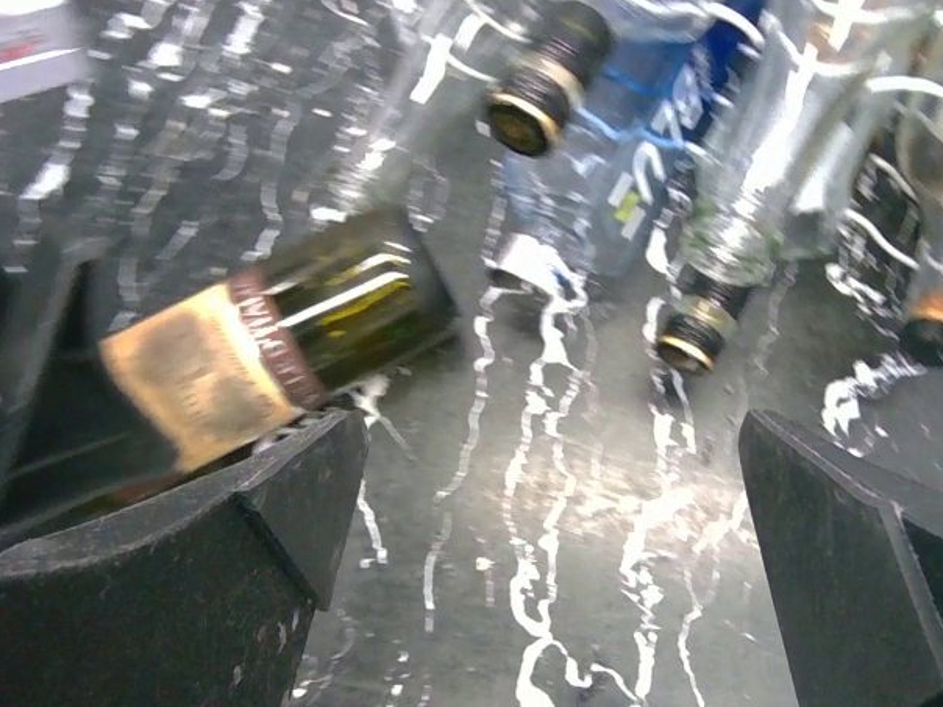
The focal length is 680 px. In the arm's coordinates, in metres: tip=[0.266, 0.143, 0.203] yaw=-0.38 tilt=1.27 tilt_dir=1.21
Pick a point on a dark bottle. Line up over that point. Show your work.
Dark bottle: at (239, 359)
Spot straight below the gripper: (573, 532)
Gap right in the picture ≈ -0.142 m
Gap up in the picture ≈ 0.066 m
Picture right, in the arm's axes = (cos(yaw), sin(yaw)) = (cos(-0.38), sin(-0.38)) = (0.929, -0.371)
Picture up, in the arm's axes = (-sin(yaw), cos(yaw)) = (0.371, 0.929)
Move = gap right × picture right + gap up × picture up = -0.142 × (0.929, -0.371) + 0.066 × (0.371, 0.929) = (-0.107, 0.114) m
New position = tip + move = (0.266, 0.143) + (-0.107, 0.114) = (0.159, 0.257) m
Length of the move = √((-0.107)² + 0.114²) = 0.156 m
Lined up before the move (within 0.02 m)? 0.156 ≥ 0.02, so no
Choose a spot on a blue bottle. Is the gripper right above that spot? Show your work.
Blue bottle: at (589, 192)
Spot straight below the gripper: (573, 532)
Gap right in the picture ≈ 0.012 m
Gap up in the picture ≈ 0.142 m
Picture right, in the arm's axes = (cos(yaw), sin(yaw)) = (cos(-0.38), sin(-0.38)) = (0.929, -0.371)
Picture up, in the arm's axes = (-sin(yaw), cos(yaw)) = (0.371, 0.929)
Move = gap right × picture right + gap up × picture up = 0.012 × (0.929, -0.371) + 0.142 × (0.371, 0.929) = (0.064, 0.127) m
New position = tip + move = (0.266, 0.143) + (0.064, 0.127) = (0.330, 0.270) m
Length of the move = √(0.064² + 0.127²) = 0.142 m
Lined up (within 0.02 m)? 0.142 ≥ 0.02, so no
